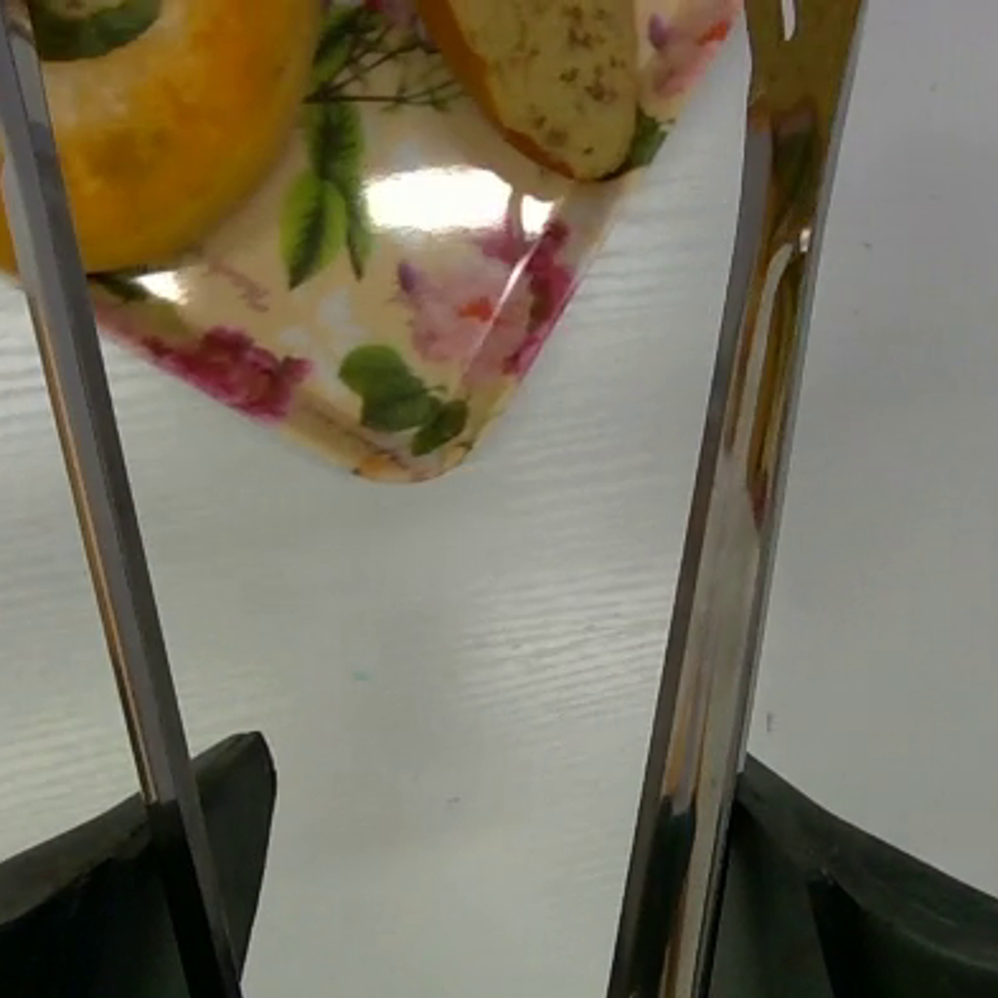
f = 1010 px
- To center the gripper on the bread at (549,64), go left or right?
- right
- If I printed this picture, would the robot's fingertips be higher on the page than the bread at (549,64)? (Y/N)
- N
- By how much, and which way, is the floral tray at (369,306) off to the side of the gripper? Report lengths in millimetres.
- 27 millimetres left
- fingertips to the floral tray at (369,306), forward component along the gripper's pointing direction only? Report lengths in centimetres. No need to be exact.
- 13 centimetres
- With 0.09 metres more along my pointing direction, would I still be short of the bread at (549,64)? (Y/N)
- Y
